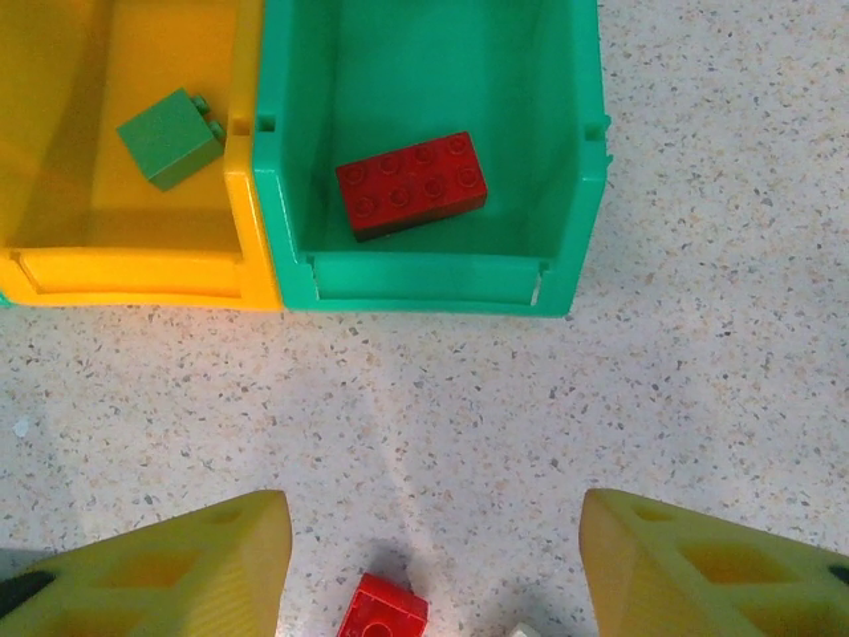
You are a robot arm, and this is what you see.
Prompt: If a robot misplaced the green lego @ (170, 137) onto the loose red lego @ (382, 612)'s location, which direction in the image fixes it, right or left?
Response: Left

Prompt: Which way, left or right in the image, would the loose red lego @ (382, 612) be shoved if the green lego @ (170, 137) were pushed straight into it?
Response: Right

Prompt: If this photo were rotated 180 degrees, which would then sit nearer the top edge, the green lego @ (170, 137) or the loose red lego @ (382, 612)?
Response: The loose red lego

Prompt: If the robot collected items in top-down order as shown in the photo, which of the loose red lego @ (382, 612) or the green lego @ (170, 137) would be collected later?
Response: The loose red lego

